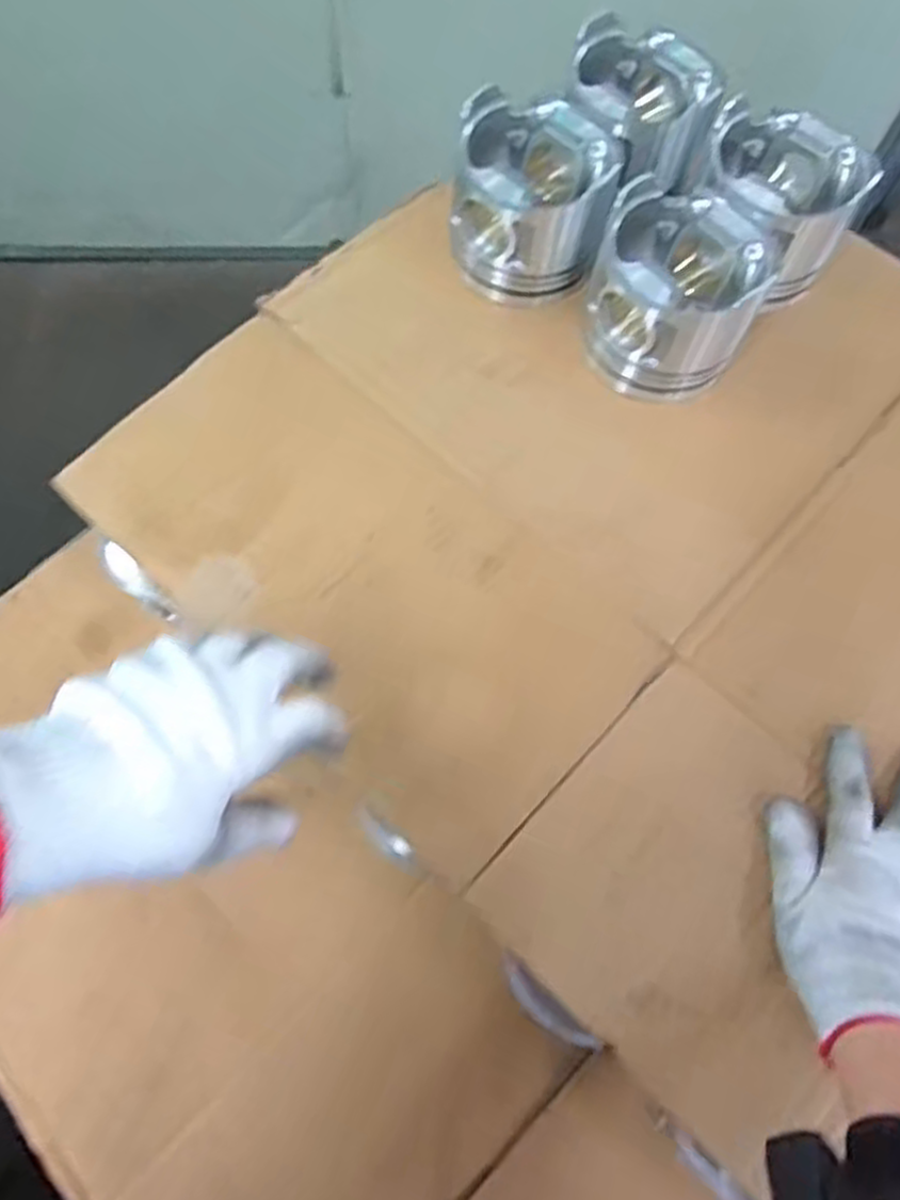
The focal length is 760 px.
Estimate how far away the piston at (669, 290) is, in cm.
52.8
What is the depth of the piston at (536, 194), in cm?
55.5
